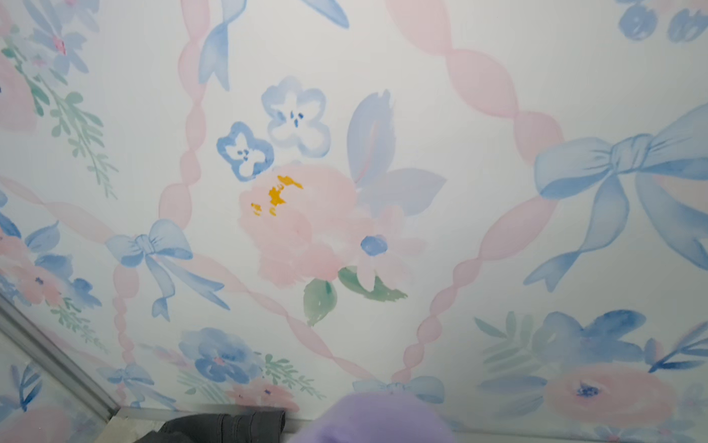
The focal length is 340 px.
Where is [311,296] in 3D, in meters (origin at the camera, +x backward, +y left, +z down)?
(-0.452, 0.057, 0.094)

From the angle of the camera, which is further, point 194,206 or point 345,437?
point 194,206

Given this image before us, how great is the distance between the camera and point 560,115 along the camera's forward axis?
0.272 metres

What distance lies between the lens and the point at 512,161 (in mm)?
301

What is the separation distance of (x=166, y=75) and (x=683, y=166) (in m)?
0.464

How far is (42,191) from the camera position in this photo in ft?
1.527

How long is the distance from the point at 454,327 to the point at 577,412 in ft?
0.700

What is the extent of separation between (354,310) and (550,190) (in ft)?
0.876

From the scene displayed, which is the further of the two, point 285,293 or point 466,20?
point 285,293

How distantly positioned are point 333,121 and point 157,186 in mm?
241

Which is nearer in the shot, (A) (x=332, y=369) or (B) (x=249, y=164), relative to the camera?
(B) (x=249, y=164)

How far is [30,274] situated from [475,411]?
0.747 m

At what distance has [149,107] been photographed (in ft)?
1.189

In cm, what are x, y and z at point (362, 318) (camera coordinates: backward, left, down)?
(-45.2, -1.0, 12.3)

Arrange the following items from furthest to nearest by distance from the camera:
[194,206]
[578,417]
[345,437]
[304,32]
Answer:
[578,417]
[194,206]
[304,32]
[345,437]

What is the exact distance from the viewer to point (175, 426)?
608 mm

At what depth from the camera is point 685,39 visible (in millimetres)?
229

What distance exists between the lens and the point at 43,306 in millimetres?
621

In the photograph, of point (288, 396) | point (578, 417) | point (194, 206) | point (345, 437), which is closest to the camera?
point (345, 437)

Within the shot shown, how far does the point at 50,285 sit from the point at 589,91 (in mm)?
786

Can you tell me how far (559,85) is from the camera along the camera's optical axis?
0.261 metres

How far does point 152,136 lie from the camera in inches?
14.99

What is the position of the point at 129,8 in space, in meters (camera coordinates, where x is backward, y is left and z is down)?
(-0.314, 0.201, -0.180)
